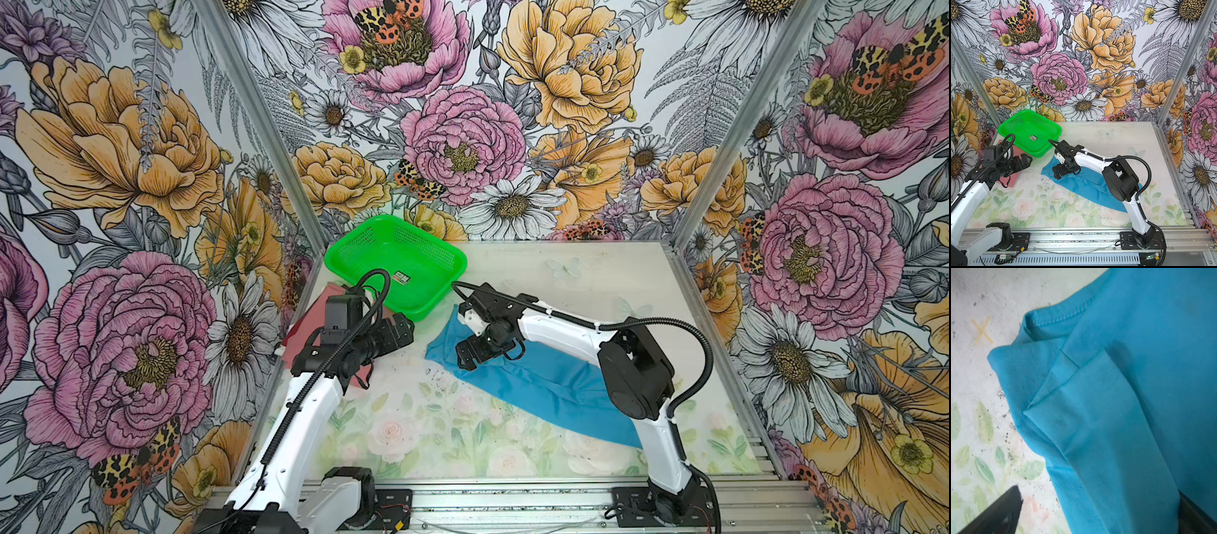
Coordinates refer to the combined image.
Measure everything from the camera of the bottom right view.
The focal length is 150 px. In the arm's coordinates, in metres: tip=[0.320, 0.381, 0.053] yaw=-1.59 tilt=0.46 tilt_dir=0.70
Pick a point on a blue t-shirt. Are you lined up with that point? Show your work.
Blue t-shirt: pixel (1183, 383)
Where the gripper would land: (1104, 464)
Gap right in the image ≈ 0.053 m
Gap up in the image ≈ 0.064 m
Image right, in the arm's axes = (cos(yaw), sin(yaw)) = (cos(-1.59), sin(-1.59)) = (-0.019, -1.000)
Image up, in the arm's axes = (-sin(yaw), cos(yaw)) = (1.000, -0.019)
Move = gap right * image right + gap up * image up = 0.053 * (-0.019, -1.000) + 0.064 * (1.000, -0.019) = (0.063, -0.054) m
Goal = tip + move = (0.320, 0.381) + (0.063, -0.054) = (0.383, 0.327) m
Distance to move = sqrt(0.063^2 + (-0.054)^2) = 0.083 m
Lined up (within 0.02 m)? 0.083 >= 0.02, so no
